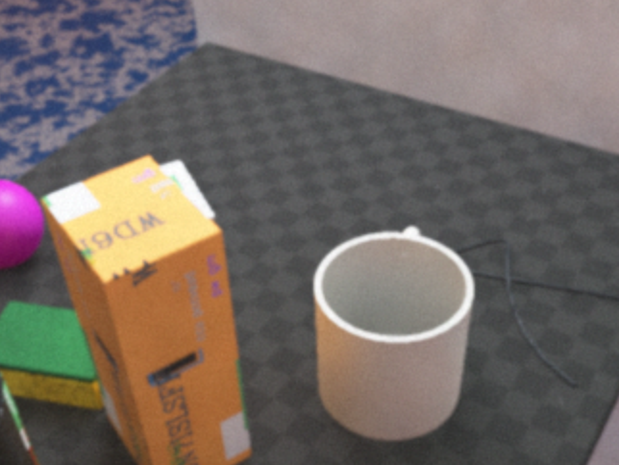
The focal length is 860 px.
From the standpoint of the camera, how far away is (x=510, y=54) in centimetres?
74.2

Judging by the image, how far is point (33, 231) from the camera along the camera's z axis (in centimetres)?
63.1

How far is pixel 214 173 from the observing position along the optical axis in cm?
73.9

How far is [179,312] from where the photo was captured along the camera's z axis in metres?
0.412

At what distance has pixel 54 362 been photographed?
53.4 cm

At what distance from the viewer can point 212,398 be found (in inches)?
18.19
